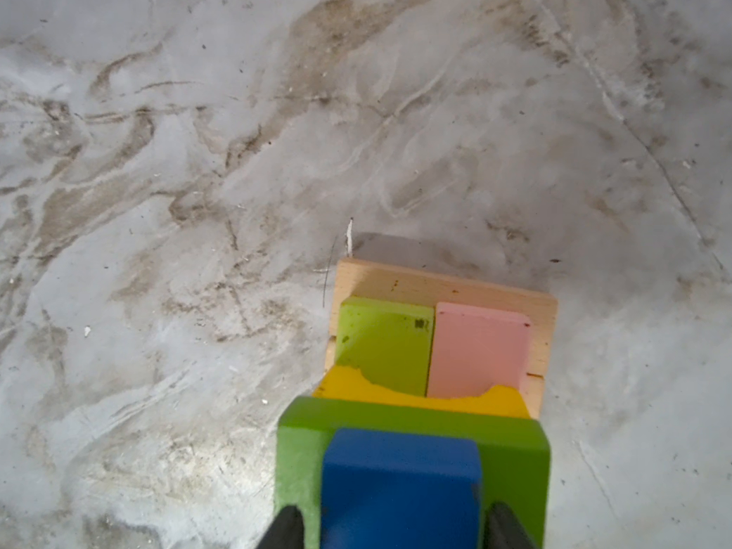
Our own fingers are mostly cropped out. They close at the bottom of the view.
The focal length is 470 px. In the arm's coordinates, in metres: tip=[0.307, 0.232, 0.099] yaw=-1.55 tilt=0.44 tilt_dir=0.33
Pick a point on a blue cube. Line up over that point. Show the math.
Blue cube: pixel (398, 482)
Going straight down, the gripper lands at: (389, 530)
Error right in the image ~ 0.002 m
Error up in the image ~ 0.013 m
Image right, in the arm's axes = (cos(yaw), sin(yaw)) = (cos(-1.55), sin(-1.55)) = (0.021, -1.000)
Image up, in the arm's axes = (-sin(yaw), cos(yaw)) = (1.000, 0.021)
Move = error right * image right + error up * image up = 0.002 * (0.021, -1.000) + 0.013 * (1.000, 0.021) = (0.013, -0.002) m
Target = tip + move = (0.307, 0.232) + (0.013, -0.002) = (0.320, 0.230) m
Distance to move = sqrt(0.013**2 + (-0.002)**2) = 0.013 m
Lined up before moving (within 0.02 m)? 0.013 < 0.02, so yes
